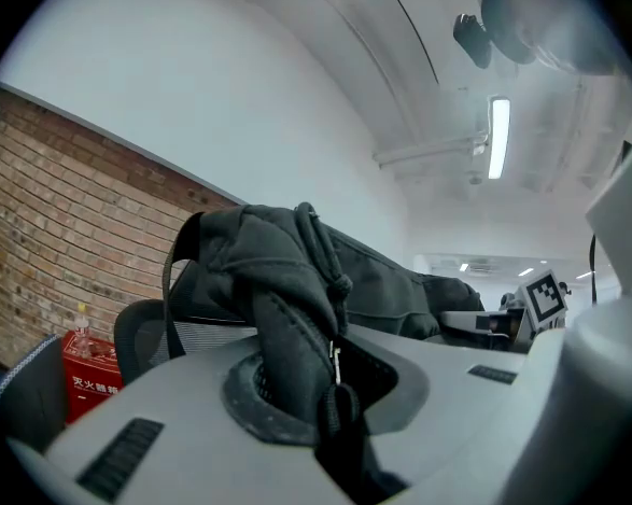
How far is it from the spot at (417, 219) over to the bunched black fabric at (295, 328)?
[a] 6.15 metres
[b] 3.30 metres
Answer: b
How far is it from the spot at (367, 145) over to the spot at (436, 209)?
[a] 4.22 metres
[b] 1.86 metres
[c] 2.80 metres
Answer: b
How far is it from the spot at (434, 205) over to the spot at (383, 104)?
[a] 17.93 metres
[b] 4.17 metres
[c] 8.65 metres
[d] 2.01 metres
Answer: d
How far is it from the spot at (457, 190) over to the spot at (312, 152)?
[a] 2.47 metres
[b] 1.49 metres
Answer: a
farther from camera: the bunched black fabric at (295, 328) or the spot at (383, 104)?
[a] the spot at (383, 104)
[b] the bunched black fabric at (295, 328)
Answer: a
